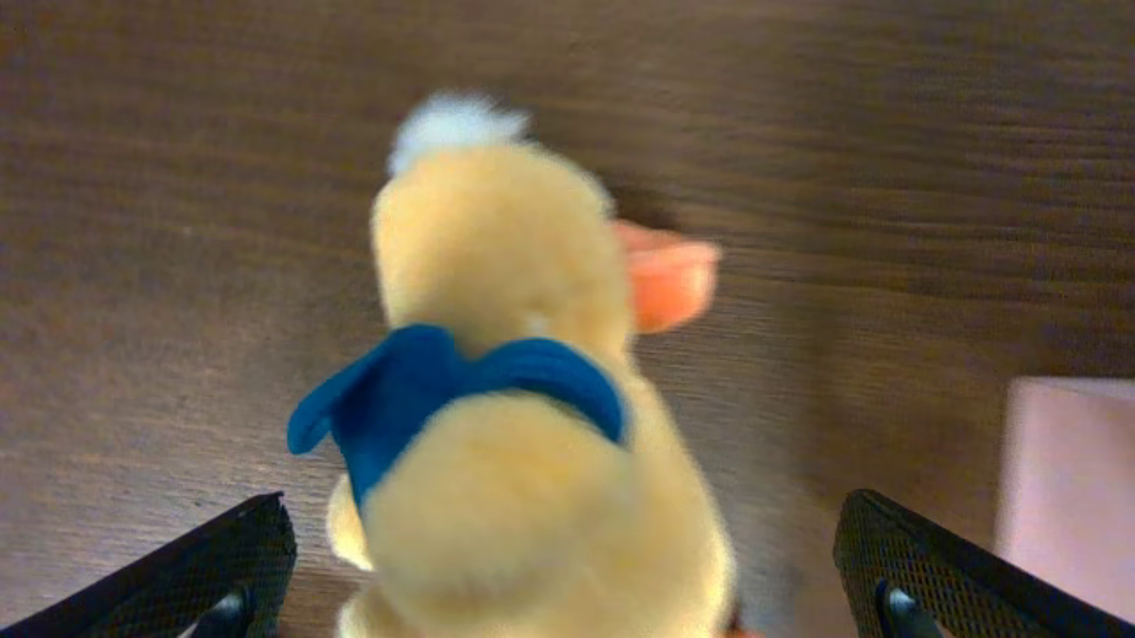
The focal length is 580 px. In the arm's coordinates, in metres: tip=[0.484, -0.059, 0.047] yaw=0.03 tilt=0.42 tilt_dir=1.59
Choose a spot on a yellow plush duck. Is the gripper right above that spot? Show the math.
Yellow plush duck: at (534, 390)
Going straight down, the gripper lands at: (565, 440)
Gap right in the picture ≈ -0.004 m
Gap up in the picture ≈ 0.025 m
Picture right, in the arm's axes = (cos(yaw), sin(yaw)) = (cos(0.03), sin(0.03)) = (1.000, 0.030)
Picture up, in the arm's axes = (-sin(yaw), cos(yaw)) = (-0.030, 1.000)
Move = gap right × picture right + gap up × picture up = -0.004 × (1.000, 0.030) + 0.025 × (-0.030, 1.000) = (-0.005, 0.025) m
Goal = tip + move = (0.484, -0.059) + (-0.005, 0.025) = (0.479, -0.034) m
Length of the move = √((-0.005)² + 0.025²) = 0.025 m
Lined up (within 0.02 m)? 0.025 ≥ 0.02, so no
